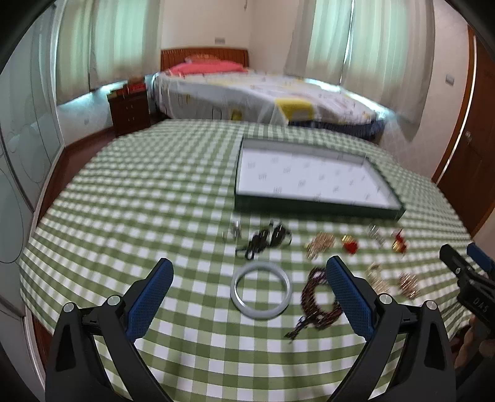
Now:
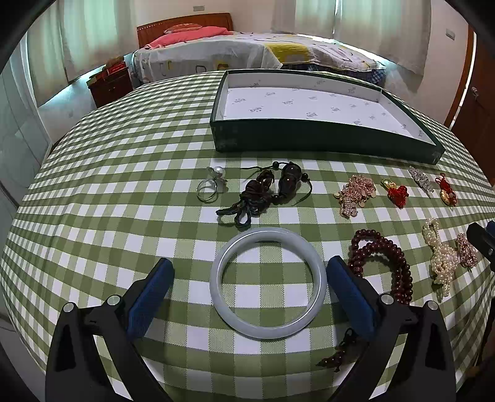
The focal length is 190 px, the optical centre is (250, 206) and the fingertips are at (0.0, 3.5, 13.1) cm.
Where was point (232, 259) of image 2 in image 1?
[242, 276]
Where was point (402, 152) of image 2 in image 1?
[365, 214]
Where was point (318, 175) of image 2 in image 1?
[297, 231]
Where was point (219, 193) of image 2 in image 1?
[236, 238]
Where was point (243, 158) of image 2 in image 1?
[251, 215]
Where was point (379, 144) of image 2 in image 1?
[345, 210]
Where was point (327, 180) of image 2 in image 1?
[302, 234]
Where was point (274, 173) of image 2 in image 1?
[270, 229]
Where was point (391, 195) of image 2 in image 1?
[346, 246]
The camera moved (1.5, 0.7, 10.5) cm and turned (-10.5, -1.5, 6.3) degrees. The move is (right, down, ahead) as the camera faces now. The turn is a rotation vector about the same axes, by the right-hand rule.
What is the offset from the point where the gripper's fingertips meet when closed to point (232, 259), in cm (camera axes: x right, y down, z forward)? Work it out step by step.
Match in image 1: (242, 276)
Lens distortion: small
Without the rotation = (242, 276) rotated by (10.5, 1.5, -6.3) degrees = (253, 239)
Parallax in x = 253 − 232 = 21 px
Pixels from centre = 253 − 250 = 3 px
Depth = (focal length × move right − pixels from centre × move ahead) ÷ parallax = (190 × 1.5 − 3 × 10.5) ÷ 21 = (285 − 31.5) ÷ 21 = 253.5 ÷ 21 = 12.1 cm
Right of the camera = (x − centre x) × depth ÷ focal length = (232 − 250) × 12.1 ÷ 190 = -1.1 cm
Down from the camera = (y − centre y) × depth ÷ focal length = (259 − 206) × 12.1 ÷ 190 = 3.4 cm
From the fingertips = (right, down, depth) − fingertips = (-1.1, 3.4, 12.1) − (0.0, 3.5, 13.1) = (-1.1, -0.1, -1.0) cm
Would closing now pinch that exact spot? yes
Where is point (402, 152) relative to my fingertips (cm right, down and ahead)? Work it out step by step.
Match in image 1: (365, 214)
Lens distortion: too large to triangulate
Depth ≈ 17.3 cm
Right of the camera ≈ 18.9 cm
Down from the camera ≈ -6.7 cm
From the fingertips = (right, down, depth) − fingertips = (18.9, -6.7, 17.3) − (0.0, 3.5, 13.1) = (18.9, -10.2, 4.2) cm
Would closing now pinch that exact spot? no
